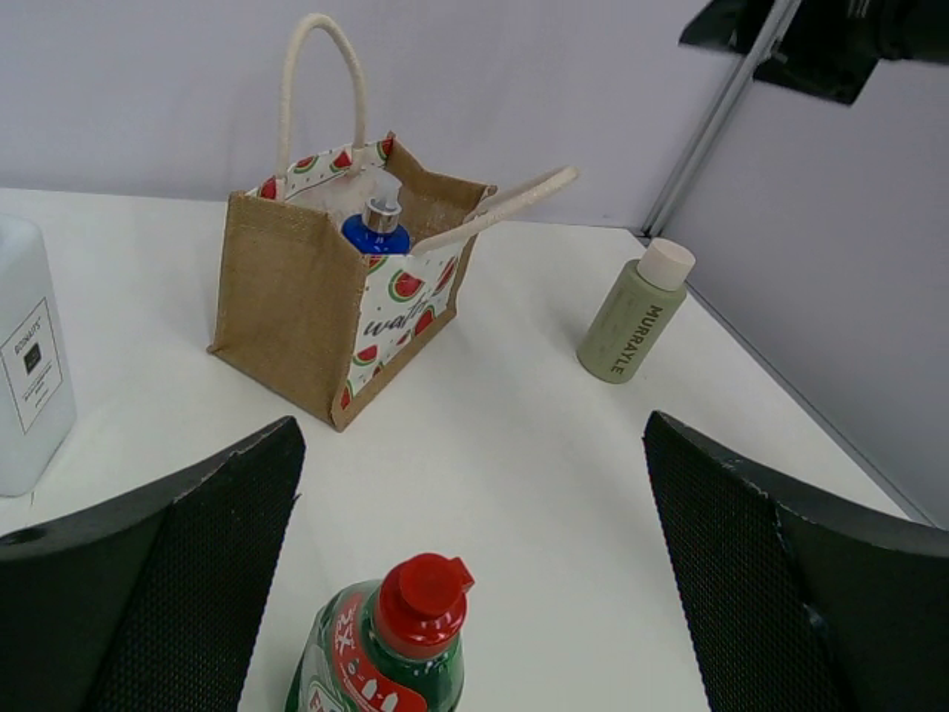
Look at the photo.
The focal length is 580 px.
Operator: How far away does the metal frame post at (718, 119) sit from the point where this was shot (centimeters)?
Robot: 89 centimeters
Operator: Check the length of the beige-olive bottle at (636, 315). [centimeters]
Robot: 16 centimeters
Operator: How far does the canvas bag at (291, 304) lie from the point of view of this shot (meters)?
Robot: 0.44 meters
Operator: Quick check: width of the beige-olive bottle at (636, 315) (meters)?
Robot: 0.07 meters
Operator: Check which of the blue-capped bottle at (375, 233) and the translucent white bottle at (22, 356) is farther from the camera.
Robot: The blue-capped bottle
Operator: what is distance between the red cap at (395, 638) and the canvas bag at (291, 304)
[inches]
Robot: 12 inches
